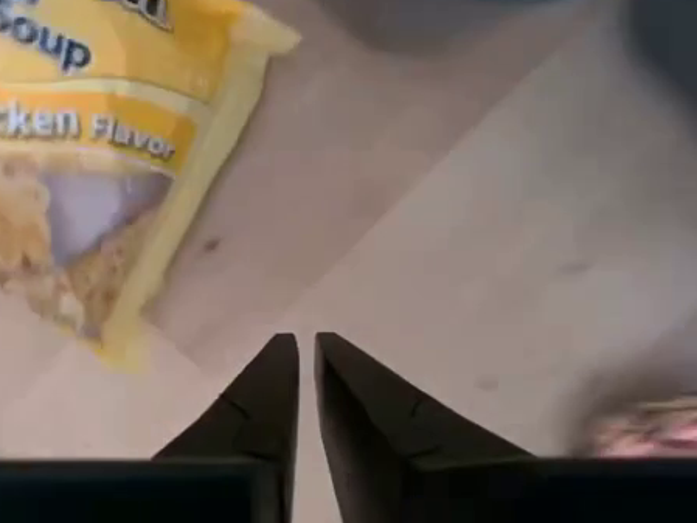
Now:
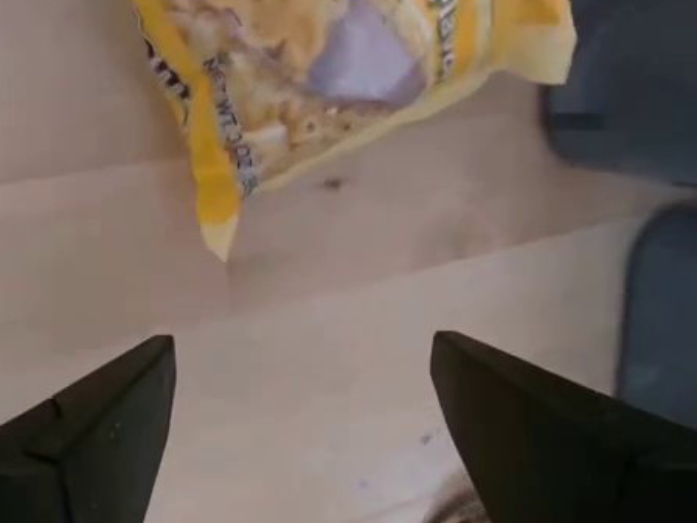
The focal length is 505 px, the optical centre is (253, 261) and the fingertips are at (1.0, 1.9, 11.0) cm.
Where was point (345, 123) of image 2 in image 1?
[115, 250]
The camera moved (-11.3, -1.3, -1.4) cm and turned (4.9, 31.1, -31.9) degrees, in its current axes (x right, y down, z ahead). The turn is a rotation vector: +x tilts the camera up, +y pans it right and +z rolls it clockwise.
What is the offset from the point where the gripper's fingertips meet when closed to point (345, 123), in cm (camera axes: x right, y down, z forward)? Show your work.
In image 1: (115, 250)
Lens distortion: small
With the camera's turn undone = (115, 250) rotated by (-4.9, -31.1, 31.9) degrees = (-226, 104)
Parallax in x = -226 − 345 = -571 px
Pixels from centre = -226 − 253 = -479 px
Depth = (focal length × move right − pixels from centre × move ahead) / parallax = (505 × (-11.3) − (-479) × (-1.4)) / (-571) = (-5706.5 − 670.6) / (-571) = -6377.1 / (-571) = 11.2 cm
Right of the camera = (x − centre x) × depth / focal length = (345 − 253) × 11.2 / 505 = 2.0 cm
Down from the camera = (y − centre y) × depth / focal length = (123 − 261) × 11.2 / 505 = -3.1 cm
From the fingertips = (right, down, depth) − fingertips = (2.0, -3.1, 11.2) − (1.0, 1.9, 11.0) = (1.0, -5.0, 0.2) cm
Between the fingers? no
